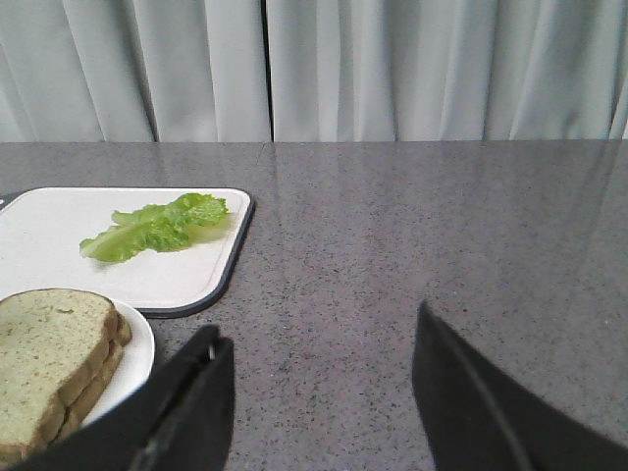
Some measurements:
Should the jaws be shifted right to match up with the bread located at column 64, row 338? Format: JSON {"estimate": false}
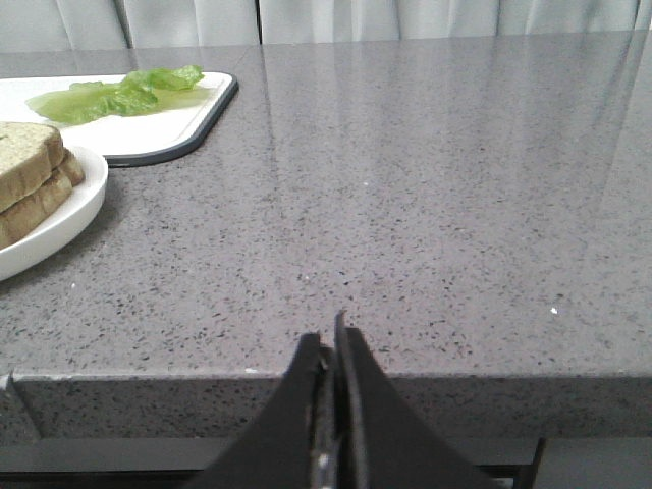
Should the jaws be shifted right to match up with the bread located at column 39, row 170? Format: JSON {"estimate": false}
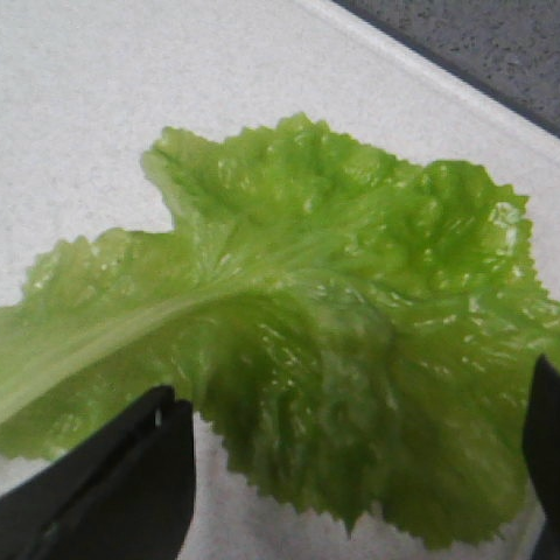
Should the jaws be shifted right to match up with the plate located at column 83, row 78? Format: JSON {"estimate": false}
